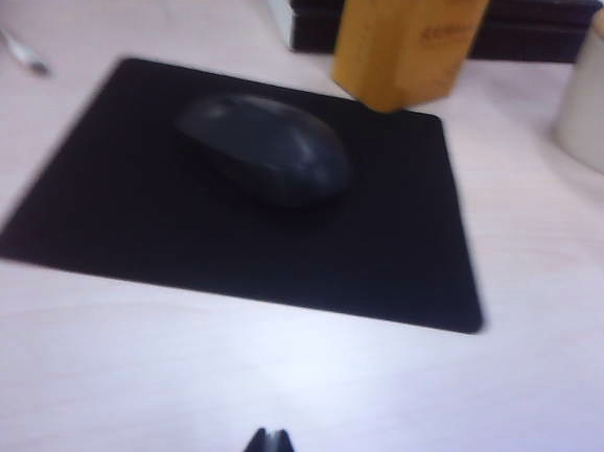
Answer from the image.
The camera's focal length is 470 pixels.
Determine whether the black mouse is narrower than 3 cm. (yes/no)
no
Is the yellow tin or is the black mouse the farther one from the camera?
the yellow tin
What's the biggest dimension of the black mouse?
8.9 cm
